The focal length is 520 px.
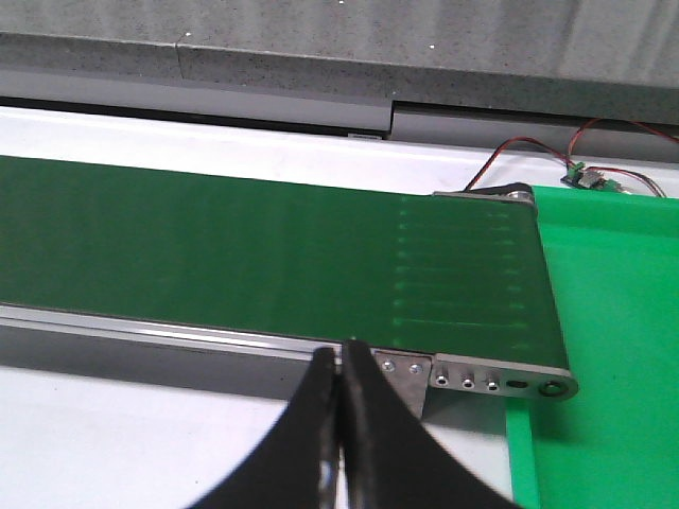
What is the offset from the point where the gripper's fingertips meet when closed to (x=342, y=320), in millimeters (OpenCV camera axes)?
(-2, 15, 194)

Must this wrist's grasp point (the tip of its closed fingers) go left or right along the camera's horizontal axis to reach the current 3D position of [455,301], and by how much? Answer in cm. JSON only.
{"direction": "right", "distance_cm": 6.8}

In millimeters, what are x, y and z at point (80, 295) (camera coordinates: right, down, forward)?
(-161, 32, 320)

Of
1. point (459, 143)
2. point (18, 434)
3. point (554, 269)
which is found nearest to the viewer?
point (18, 434)

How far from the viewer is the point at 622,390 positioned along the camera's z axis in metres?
0.343

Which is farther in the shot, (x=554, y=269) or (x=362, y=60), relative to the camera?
(x=362, y=60)

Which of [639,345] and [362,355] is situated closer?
[362,355]

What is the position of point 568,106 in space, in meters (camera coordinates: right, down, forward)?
(0.205, -0.125, 0.479)

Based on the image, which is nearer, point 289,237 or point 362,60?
point 289,237

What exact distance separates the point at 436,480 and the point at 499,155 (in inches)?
19.56

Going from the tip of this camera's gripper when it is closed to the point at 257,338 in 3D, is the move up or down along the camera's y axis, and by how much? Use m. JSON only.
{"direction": "down", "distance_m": 0.024}

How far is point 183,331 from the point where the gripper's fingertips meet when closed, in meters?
0.215

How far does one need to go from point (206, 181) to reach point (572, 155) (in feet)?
1.172

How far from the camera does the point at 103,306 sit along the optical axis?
315 millimetres

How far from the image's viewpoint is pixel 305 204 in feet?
1.253

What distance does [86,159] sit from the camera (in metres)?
0.522

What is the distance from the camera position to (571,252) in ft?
1.426

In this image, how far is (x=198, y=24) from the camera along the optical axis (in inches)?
20.91

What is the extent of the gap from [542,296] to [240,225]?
206mm

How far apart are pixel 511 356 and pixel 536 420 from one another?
2.67 inches

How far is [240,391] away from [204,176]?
0.165 meters

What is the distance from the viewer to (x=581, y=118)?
50.2 cm

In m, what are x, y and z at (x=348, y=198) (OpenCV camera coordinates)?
(0.004, -0.033, 0.386)

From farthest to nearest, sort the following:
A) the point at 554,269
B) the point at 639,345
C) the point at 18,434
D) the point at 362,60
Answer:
the point at 362,60 > the point at 554,269 > the point at 639,345 > the point at 18,434

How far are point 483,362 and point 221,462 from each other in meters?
0.168

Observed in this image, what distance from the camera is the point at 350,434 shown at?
0.087 meters

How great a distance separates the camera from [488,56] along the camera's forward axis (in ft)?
1.609
